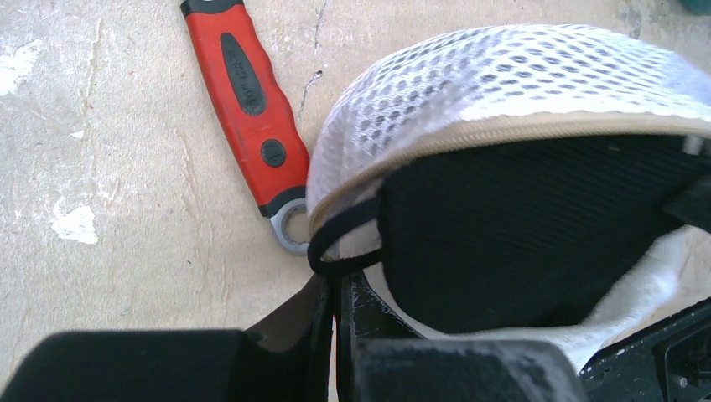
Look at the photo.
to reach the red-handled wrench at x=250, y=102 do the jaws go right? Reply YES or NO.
NO
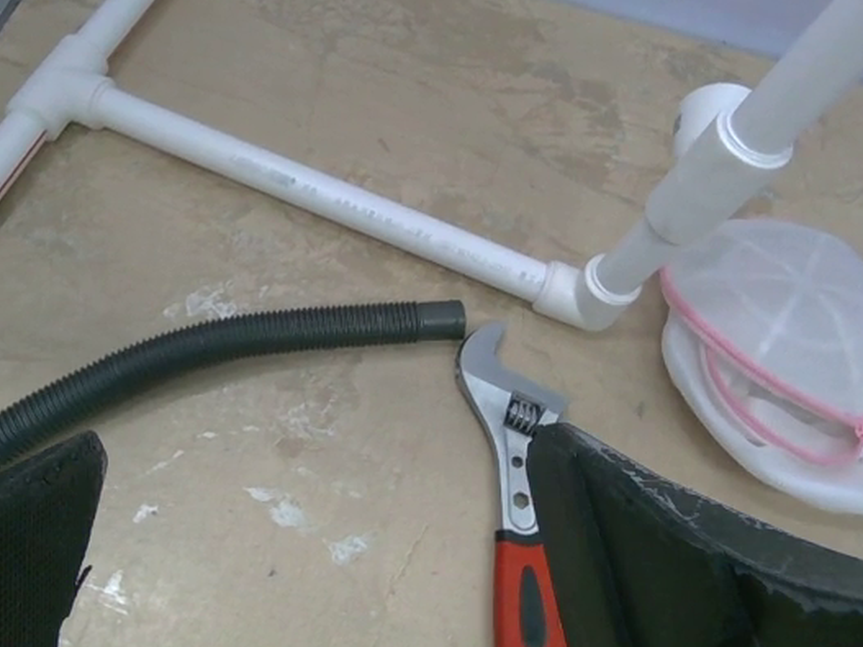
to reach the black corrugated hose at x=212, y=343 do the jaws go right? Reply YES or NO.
NO
